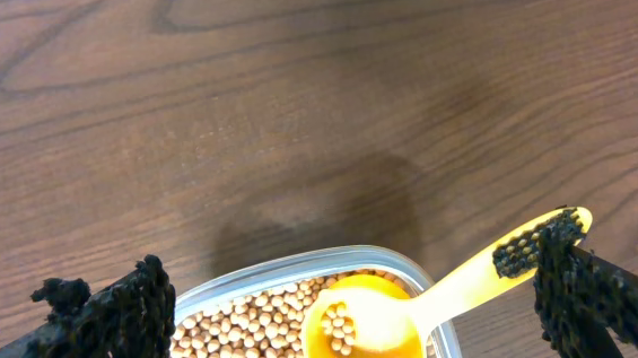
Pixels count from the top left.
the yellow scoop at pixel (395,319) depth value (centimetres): 17.9
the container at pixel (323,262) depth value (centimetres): 18.4
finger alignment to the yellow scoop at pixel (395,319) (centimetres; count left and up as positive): (-2.7, -7.7)
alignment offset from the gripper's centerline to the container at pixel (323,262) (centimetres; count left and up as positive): (0.9, -5.5)
